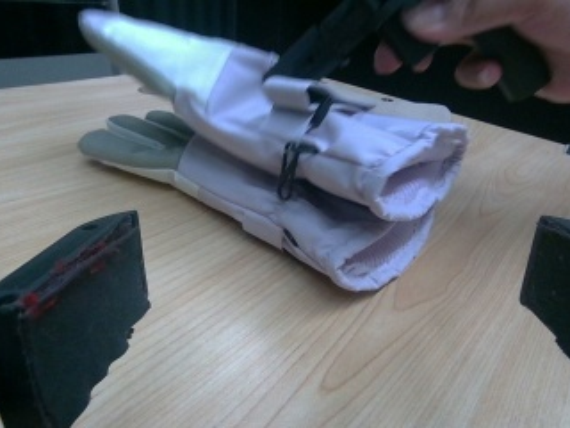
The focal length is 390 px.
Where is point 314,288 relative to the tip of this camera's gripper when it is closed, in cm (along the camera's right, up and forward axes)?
(0.1, -3.0, 8.1)

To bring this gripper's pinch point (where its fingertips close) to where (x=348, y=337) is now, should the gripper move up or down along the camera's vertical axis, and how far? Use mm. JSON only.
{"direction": "down", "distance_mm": 47}

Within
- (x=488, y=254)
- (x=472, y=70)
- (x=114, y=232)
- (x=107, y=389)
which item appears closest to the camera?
(x=114, y=232)

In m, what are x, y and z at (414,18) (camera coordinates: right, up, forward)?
(0.062, 0.094, 0.183)

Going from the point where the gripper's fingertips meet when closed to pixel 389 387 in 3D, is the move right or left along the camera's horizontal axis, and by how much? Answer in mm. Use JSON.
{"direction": "right", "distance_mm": 26}

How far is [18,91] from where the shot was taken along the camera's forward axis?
0.425 meters

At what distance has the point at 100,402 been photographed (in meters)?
0.135

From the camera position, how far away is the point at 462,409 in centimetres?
14.2

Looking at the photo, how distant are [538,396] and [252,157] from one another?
0.169m

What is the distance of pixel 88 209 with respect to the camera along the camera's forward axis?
9.29 inches

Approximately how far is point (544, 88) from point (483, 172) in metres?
0.135

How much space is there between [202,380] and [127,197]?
149 mm

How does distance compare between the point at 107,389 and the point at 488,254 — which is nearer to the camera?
the point at 107,389

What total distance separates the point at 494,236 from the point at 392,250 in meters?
0.090

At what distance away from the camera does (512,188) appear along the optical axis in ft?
1.017

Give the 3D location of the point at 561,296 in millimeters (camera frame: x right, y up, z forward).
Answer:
(58, -17, 78)

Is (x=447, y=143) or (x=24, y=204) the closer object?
(x=447, y=143)

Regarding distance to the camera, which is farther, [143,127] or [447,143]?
[143,127]

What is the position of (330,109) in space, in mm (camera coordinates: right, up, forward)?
(23, 52, 191)

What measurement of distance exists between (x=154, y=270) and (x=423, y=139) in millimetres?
145

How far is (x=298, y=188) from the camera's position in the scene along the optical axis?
20.6cm

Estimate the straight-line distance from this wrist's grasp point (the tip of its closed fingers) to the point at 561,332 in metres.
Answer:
0.058

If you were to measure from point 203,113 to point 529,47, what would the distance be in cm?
17.4

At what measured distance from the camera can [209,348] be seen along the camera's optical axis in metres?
0.157

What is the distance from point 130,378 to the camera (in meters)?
0.143

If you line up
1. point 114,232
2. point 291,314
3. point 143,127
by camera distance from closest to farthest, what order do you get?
point 114,232, point 291,314, point 143,127

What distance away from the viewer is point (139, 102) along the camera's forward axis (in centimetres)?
42.2
